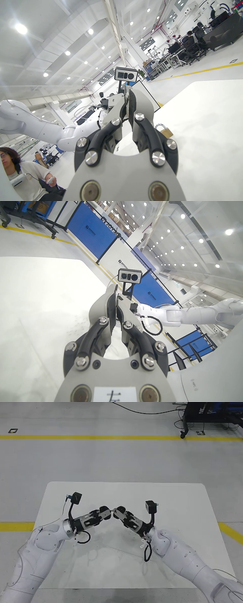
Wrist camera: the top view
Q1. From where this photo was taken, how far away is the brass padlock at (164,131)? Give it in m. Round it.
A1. Around 0.3 meters

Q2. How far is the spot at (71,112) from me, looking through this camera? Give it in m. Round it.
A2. Around 6.4 meters

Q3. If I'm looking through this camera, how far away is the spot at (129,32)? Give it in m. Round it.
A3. Around 5.6 meters

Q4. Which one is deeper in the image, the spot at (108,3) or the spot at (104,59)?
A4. The spot at (104,59)

